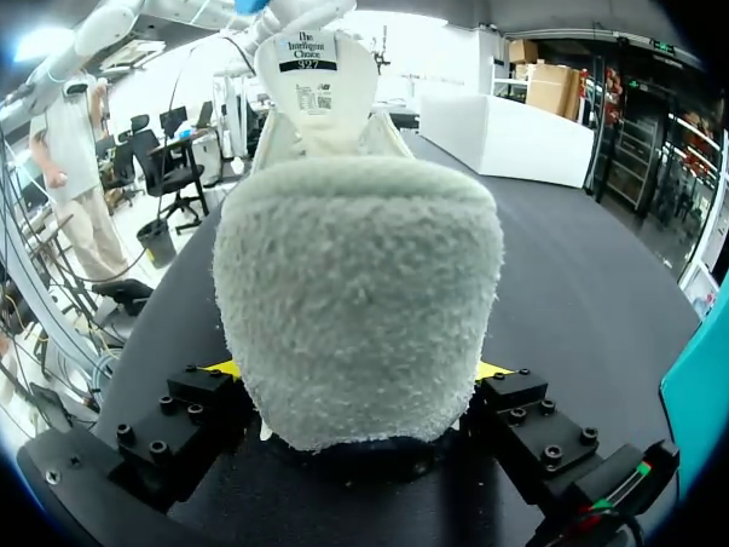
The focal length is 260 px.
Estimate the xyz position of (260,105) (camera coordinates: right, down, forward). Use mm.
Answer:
(-1789, -2887, 3466)

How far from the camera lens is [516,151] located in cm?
35.5

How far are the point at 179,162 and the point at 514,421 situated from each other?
109.13 inches

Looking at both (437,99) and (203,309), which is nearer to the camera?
(203,309)

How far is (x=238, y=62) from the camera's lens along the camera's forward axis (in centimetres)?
112.2

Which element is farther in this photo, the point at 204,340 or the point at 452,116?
the point at 452,116

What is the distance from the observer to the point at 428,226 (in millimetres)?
47

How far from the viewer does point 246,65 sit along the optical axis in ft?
3.87

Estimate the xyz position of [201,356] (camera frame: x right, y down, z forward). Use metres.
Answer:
(-0.101, 0.052, 0.129)

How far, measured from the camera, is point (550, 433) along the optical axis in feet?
0.14

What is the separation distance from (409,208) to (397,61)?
469.3cm

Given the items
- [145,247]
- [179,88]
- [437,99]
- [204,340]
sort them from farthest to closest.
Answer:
[179,88]
[145,247]
[437,99]
[204,340]

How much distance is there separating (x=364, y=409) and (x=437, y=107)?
25.02 inches

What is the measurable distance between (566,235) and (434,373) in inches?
12.07

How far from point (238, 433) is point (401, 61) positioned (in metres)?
4.76

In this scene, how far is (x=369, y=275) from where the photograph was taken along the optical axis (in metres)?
0.05

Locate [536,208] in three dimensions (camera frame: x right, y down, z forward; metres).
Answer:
(0.242, -0.089, 0.293)

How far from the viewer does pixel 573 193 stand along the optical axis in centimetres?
37.6

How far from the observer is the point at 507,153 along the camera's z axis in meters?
0.36

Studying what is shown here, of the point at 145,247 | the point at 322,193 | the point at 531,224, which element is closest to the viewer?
the point at 322,193

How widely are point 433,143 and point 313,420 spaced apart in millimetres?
653

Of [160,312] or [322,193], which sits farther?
[160,312]

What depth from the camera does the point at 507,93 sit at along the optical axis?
3.50m
